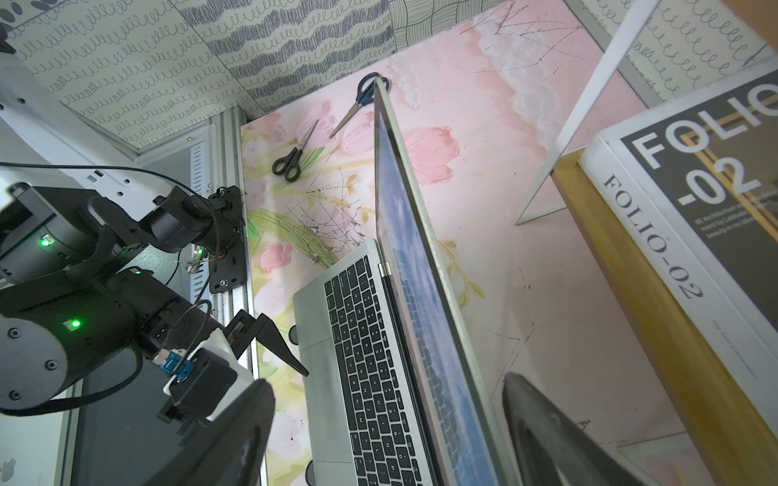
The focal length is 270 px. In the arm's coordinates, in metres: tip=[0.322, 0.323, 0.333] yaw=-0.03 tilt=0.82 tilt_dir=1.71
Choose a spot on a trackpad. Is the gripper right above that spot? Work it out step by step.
Trackpad: pixel (328, 426)
Where the gripper would land: (427, 355)
Gap right in the image ≈ -0.121 m
Gap up in the image ≈ -0.076 m
Image right, in the arm's axes = (cos(yaw), sin(yaw)) = (cos(-0.03), sin(-0.03)) = (1.000, -0.030)
Image up, in the arm's axes = (-sin(yaw), cos(yaw)) = (0.030, 1.000)
Move = gap right × image right + gap up × image up = -0.121 × (1.000, -0.030) + (-0.076) × (0.030, 1.000) = (-0.123, -0.072) m
Target = tip + move = (0.322, 0.323) + (-0.123, -0.072) = (0.199, 0.251) m
Distance to move = √((-0.123)² + (-0.072)²) = 0.143 m
Lined up (within 0.02 m)? 0.143 ≥ 0.02, so no
